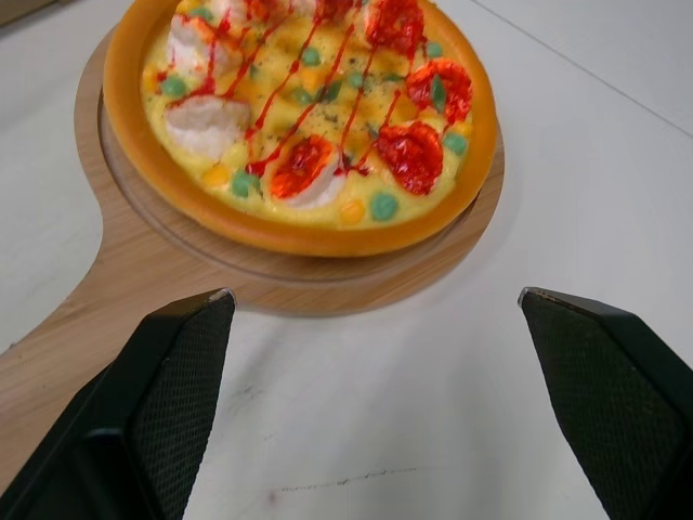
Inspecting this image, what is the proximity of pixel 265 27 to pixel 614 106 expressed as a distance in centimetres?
20.8

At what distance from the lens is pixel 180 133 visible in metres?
0.145

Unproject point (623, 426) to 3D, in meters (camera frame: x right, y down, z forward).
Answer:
(0.044, 0.026, 0.067)

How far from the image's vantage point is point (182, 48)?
0.156 metres

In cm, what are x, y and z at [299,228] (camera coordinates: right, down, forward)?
(-1.6, -1.1, 14.4)

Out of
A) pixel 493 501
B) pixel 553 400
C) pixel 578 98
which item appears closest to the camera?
pixel 553 400

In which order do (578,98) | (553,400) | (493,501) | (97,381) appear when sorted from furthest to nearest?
(578,98), (493,501), (553,400), (97,381)

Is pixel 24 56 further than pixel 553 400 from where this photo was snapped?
Yes

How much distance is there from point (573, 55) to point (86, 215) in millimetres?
288

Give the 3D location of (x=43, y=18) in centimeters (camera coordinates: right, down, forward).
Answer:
(-13.7, -11.0, 19.0)

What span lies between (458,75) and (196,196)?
0.123 m

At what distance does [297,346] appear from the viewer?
15.6cm

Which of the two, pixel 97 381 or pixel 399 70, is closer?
pixel 97 381

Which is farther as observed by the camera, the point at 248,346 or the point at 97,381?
the point at 248,346

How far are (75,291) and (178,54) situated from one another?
0.306 ft

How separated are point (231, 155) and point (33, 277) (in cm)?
8.1

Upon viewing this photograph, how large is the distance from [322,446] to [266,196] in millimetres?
88

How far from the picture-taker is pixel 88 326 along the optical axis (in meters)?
0.139

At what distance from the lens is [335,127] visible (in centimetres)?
16.1

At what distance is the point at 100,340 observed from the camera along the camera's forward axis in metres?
0.138

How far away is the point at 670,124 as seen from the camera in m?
0.256

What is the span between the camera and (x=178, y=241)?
6.06 inches

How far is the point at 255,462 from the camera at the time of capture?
5.48 inches
